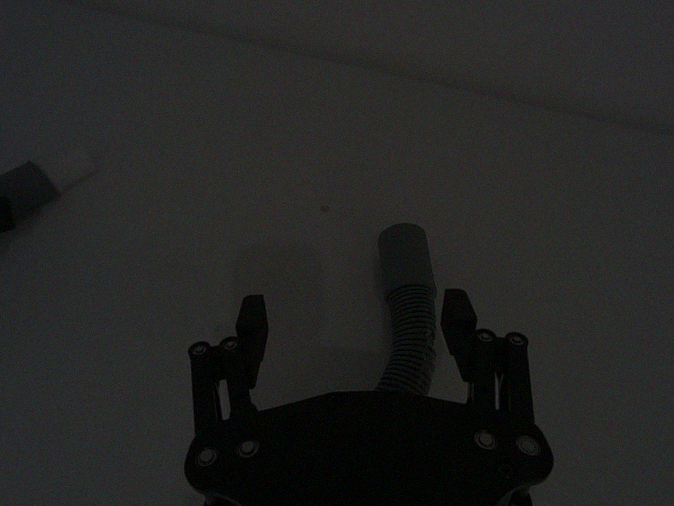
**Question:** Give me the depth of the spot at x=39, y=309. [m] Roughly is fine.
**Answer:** 0.21

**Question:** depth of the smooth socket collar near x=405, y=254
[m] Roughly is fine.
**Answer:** 0.20

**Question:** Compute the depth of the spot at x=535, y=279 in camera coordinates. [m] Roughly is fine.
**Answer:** 0.23

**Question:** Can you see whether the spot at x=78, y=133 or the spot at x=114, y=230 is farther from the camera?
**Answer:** spot at x=78, y=133

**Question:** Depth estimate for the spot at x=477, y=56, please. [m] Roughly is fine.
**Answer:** 0.30

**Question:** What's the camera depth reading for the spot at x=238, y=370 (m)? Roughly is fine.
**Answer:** 0.14

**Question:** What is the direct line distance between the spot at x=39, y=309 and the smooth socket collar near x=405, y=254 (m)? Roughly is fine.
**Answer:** 0.19

